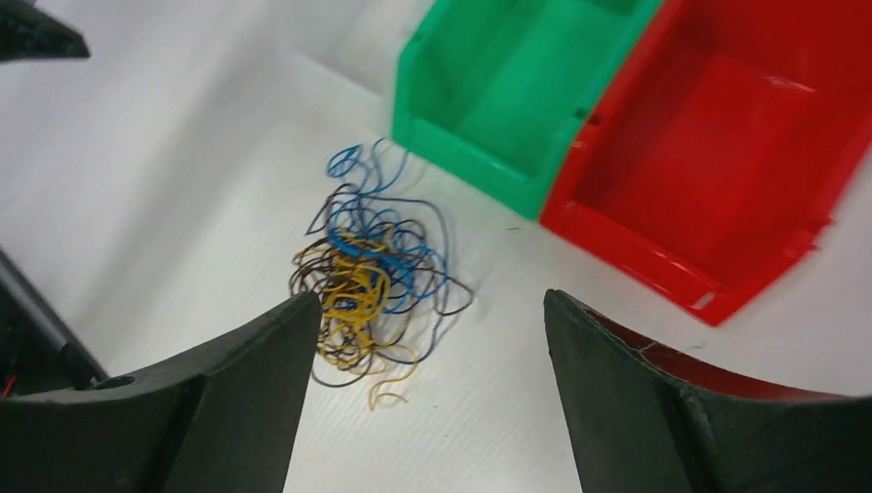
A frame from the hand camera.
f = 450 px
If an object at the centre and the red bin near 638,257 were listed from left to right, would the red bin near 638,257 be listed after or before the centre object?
after
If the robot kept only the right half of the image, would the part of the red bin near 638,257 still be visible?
yes
